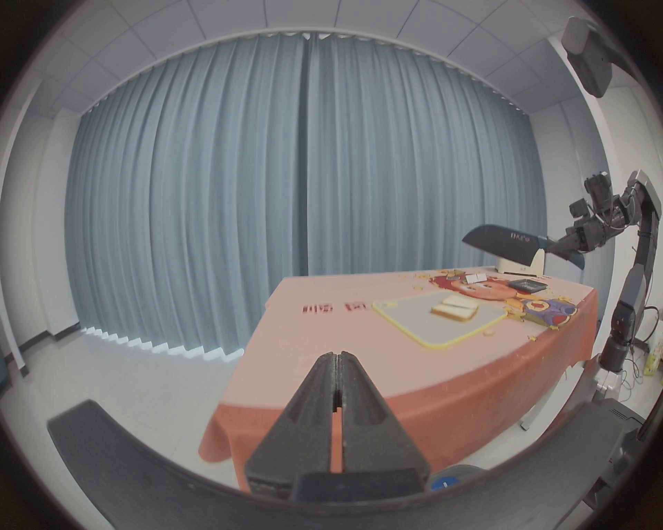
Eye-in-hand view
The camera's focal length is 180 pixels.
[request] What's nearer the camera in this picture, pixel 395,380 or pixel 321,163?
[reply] Should be pixel 395,380.
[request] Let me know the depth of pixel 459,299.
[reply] Somewhere near 36.9 cm.
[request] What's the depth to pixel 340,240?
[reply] About 117.9 cm from the camera.
